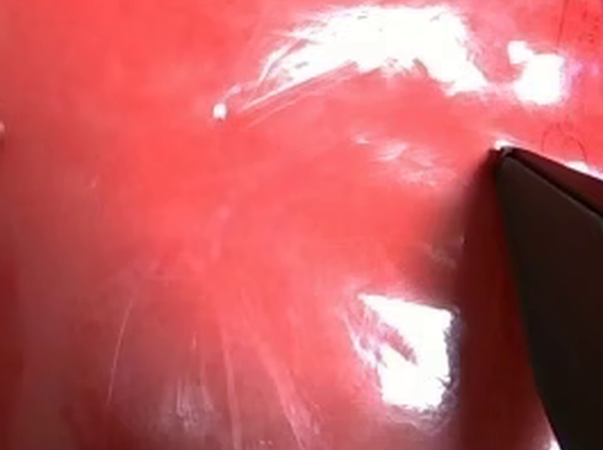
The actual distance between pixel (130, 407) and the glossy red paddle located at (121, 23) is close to 5.6 cm.
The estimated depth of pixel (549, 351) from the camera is 11.8 cm.
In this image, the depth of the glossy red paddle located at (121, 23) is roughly 13.2 cm.
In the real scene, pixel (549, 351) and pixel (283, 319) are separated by 3.5 cm, point to point.
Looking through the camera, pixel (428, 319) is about 13.4 cm away.
